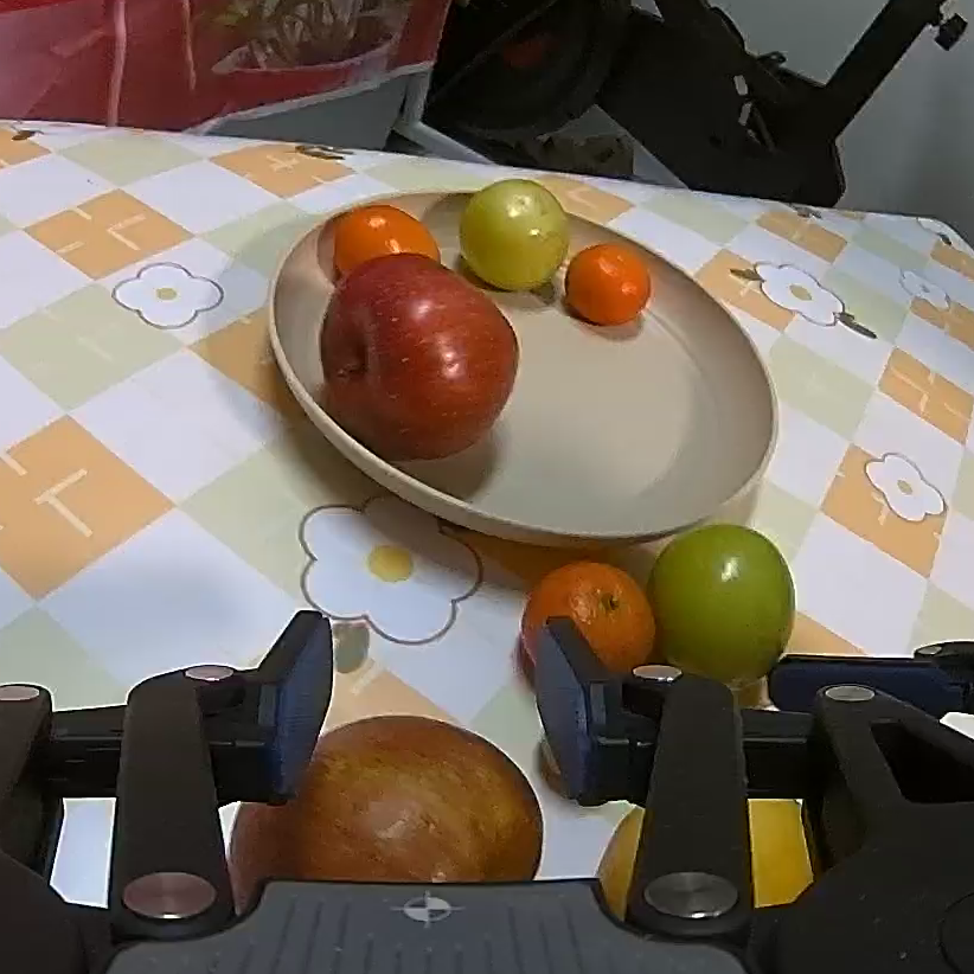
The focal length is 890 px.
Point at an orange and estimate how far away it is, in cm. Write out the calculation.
Pixel: (608, 284)
Edges: (565, 284), (651, 284)
Size in the image = 651 - 565 = 86 px
Real size ≈ 3.8 cm
Depth = focal length × real size / size in the image = 890 × 3.8 / 86 = 39.3 cm
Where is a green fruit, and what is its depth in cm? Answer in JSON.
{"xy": [719, 584], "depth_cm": 23.9}
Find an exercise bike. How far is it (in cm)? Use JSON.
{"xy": [549, 38], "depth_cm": 129.6}
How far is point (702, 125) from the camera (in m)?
1.242
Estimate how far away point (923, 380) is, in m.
0.420
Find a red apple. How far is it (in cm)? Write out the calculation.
Pixel: (417, 348)
Edges: (328, 304), (497, 417)
Size in the image = √((497 - 328)² + (417 - 304)²) = 203 px
Real size ≈ 6.4 cm
Depth = focal length × real size / size in the image = 890 × 6.4 / 203 = 28.1 cm
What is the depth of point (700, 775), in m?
0.080
